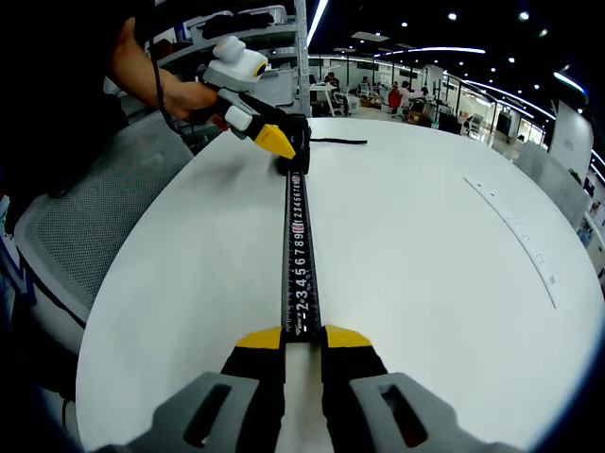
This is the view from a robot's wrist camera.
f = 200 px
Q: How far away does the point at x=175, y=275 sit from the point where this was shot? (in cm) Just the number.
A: 16.5
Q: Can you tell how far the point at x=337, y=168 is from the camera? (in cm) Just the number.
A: 30.5
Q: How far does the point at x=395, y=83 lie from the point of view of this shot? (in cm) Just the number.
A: 415.7
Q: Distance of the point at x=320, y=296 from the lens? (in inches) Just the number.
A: 5.9
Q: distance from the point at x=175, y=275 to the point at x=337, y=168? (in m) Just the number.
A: 0.270
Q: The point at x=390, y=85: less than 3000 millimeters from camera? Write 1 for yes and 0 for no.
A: 0
